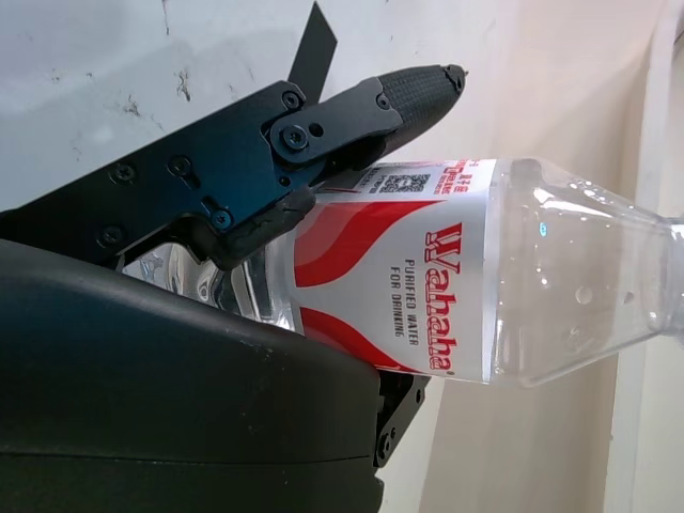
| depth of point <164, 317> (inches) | 2.3 |
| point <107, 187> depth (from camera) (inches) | 2.7 |
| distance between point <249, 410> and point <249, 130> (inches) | 2.0 |
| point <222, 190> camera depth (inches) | 3.0 |
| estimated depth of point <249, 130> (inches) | 3.1 |
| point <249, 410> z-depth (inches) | 2.5 |
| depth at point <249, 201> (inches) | 3.0 |
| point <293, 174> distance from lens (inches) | 3.2 |
